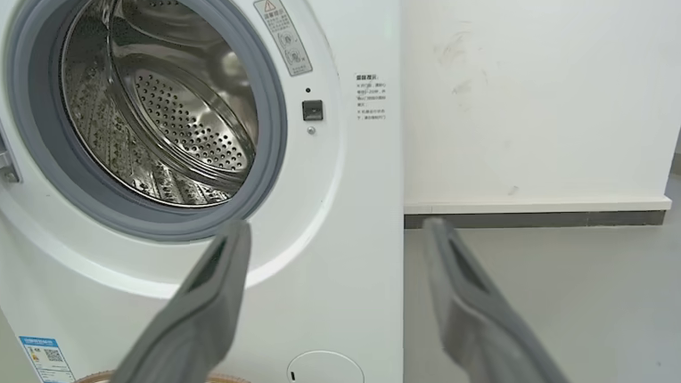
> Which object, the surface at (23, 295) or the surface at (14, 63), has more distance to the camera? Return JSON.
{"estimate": "surface at (23, 295)"}
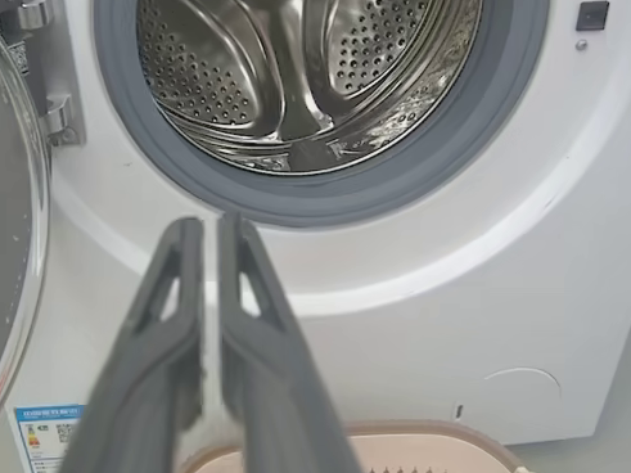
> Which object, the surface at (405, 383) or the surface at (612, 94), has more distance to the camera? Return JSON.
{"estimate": "surface at (405, 383)"}
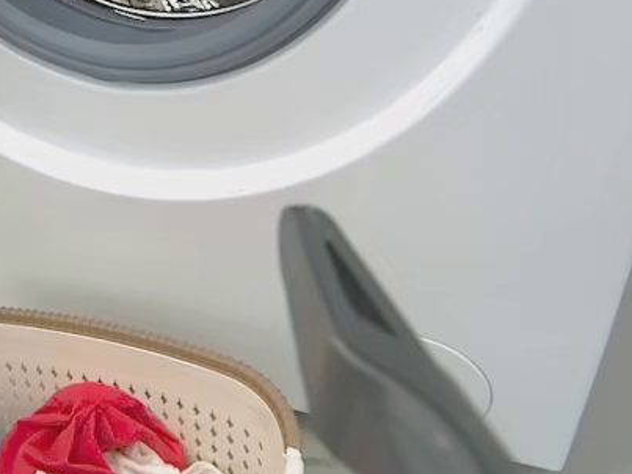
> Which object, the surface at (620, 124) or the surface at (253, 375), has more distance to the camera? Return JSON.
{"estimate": "surface at (253, 375)"}
